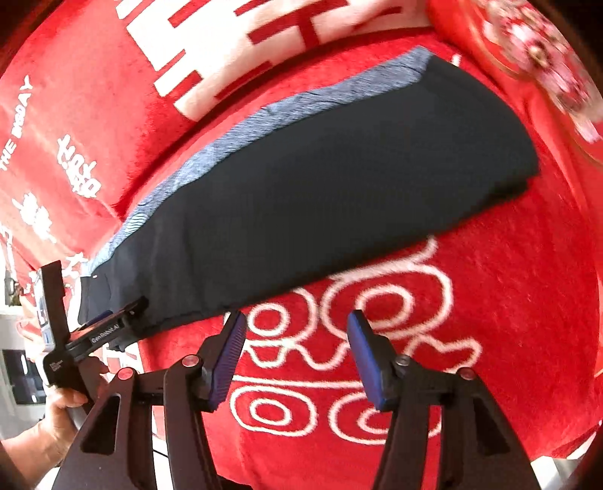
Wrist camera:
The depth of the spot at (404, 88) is 5.6 inches.
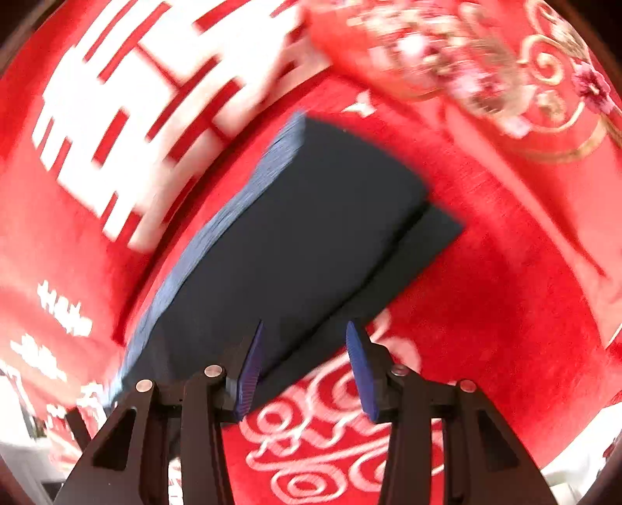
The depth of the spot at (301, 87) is 8.7 inches.
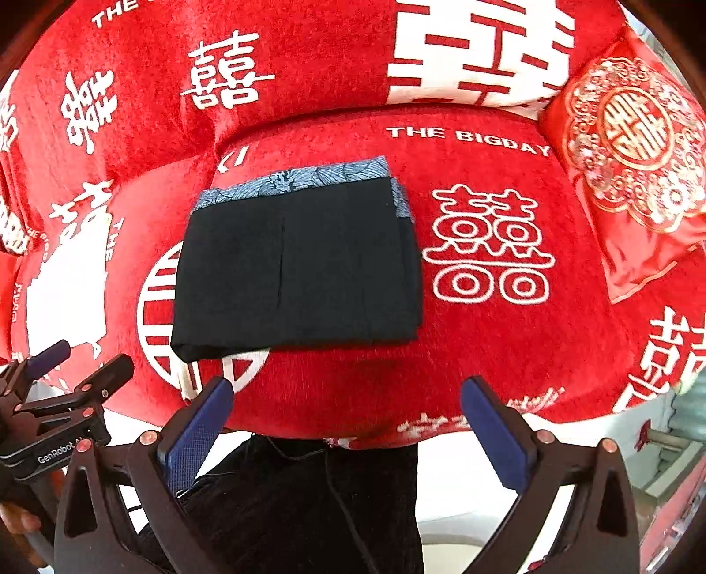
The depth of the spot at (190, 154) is 17.7 inches.
